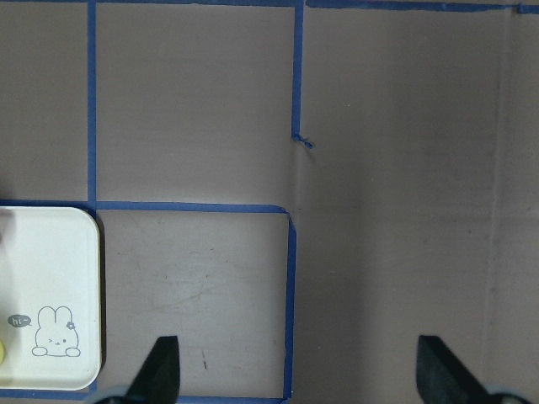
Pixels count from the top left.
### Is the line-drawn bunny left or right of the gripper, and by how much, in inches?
10.9 inches left.

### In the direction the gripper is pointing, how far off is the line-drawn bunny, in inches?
11.8 inches.

